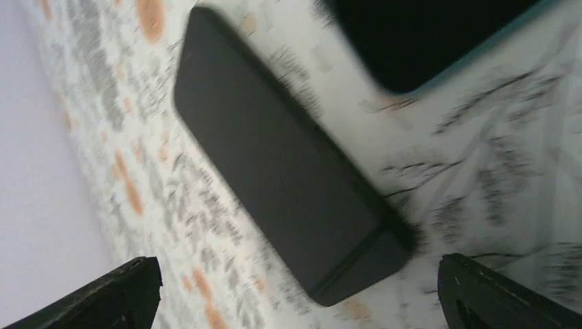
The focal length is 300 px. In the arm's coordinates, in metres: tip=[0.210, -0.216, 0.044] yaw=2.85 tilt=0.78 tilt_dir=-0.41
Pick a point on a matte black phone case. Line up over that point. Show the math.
Matte black phone case: at (340, 236)
Spot straight below the gripper: (350, 234)
Offset right in the image ≈ -0.004 m
Offset up in the image ≈ -0.003 m
Image right, in the arm's axes = (cos(yaw), sin(yaw)) = (cos(2.85), sin(2.85)) = (-0.958, 0.287)
Image up, in the arm's axes = (-sin(yaw), cos(yaw)) = (-0.287, -0.958)
Move = offset right × image right + offset up × image up = -0.004 × (-0.958, 0.287) + (-0.003) × (-0.287, -0.958) = (0.005, 0.002) m
Target = tip + move = (0.210, -0.216) + (0.005, 0.002) = (0.215, -0.214) m
Distance to move = √(0.005² + 0.002²) = 0.005 m
Lined up already (within 0.02 m)? 0.005 < 0.02, so yes
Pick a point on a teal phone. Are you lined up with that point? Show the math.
Teal phone: at (413, 38)
Spot straight below the gripper: (350, 234)
Offset right in the image ≈ 0.016 m
Offset up in the image ≈ 0.069 m
Image right, in the arm's axes = (cos(yaw), sin(yaw)) = (cos(2.85), sin(2.85)) = (-0.958, 0.287)
Image up, in the arm's axes = (-sin(yaw), cos(yaw)) = (-0.287, -0.958)
Move = offset right × image right + offset up × image up = 0.016 × (-0.958, 0.287) + 0.069 × (-0.287, -0.958) = (-0.035, -0.062) m
Target = tip + move = (0.210, -0.216) + (-0.035, -0.062) = (0.175, -0.278) m
Distance to move = √((-0.035)² + (-0.062)²) = 0.071 m
Lined up (within 0.02 m)? 0.071 ≥ 0.02, so no
